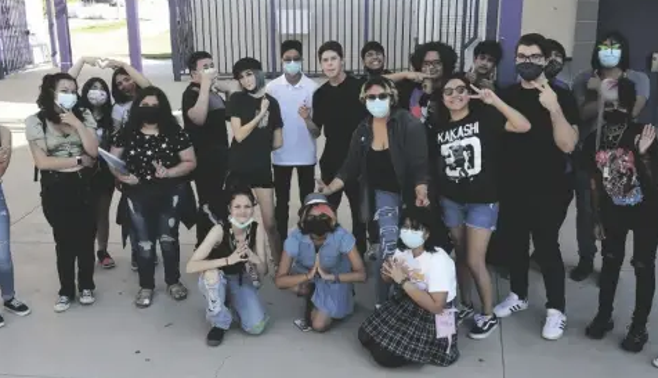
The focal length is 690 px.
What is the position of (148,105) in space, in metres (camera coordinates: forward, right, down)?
(4.23, -1.11, -0.51)

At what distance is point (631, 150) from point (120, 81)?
3194mm

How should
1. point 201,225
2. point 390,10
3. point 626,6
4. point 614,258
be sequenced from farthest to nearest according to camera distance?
point 390,10 > point 626,6 > point 201,225 > point 614,258

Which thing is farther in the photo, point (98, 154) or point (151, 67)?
point (151, 67)

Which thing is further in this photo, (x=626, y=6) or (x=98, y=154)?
(x=626, y=6)

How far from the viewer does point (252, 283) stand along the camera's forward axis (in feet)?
13.4

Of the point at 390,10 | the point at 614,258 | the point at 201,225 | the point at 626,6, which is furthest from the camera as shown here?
the point at 390,10

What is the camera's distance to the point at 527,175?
12.7 feet

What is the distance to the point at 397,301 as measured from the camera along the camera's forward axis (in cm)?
383

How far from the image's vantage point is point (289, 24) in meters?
16.0

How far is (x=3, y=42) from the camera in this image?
16033 millimetres

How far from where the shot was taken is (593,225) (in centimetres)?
416

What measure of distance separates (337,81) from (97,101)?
63.6 inches

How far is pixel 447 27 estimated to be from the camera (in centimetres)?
1536

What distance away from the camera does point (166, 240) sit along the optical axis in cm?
446

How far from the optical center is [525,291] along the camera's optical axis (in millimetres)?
4332

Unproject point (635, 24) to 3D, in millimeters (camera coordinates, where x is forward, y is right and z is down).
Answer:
(9075, 3963, -2131)

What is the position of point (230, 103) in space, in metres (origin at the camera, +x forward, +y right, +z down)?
(4.49, -0.64, -0.56)

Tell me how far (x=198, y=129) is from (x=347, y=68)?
12.4 metres

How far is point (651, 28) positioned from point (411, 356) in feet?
23.8

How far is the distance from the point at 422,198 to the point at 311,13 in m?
13.2

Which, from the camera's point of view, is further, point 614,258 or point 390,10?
point 390,10

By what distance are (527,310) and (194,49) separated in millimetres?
13548
